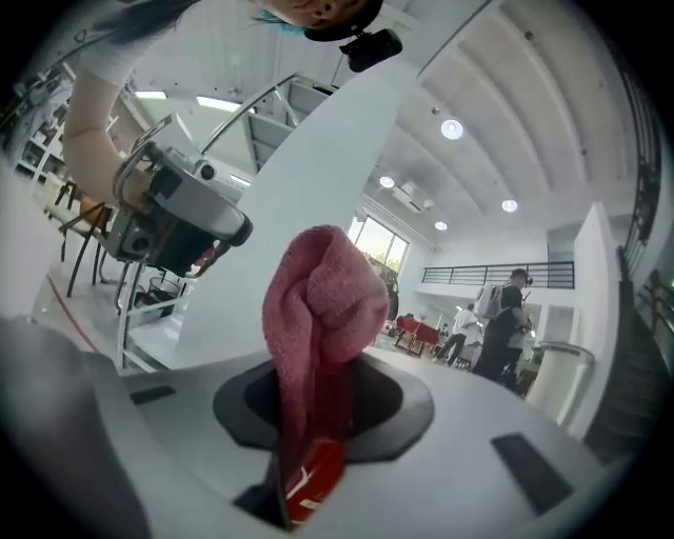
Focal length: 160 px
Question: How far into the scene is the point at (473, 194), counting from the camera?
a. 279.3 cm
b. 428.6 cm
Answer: b

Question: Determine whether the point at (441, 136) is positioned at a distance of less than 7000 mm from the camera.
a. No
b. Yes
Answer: b

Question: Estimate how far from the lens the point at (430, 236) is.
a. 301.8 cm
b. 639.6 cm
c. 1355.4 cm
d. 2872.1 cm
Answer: b

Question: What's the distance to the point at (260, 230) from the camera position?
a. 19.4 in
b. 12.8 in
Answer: b

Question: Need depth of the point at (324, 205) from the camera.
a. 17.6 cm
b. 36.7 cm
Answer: b

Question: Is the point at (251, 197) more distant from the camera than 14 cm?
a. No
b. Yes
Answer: b

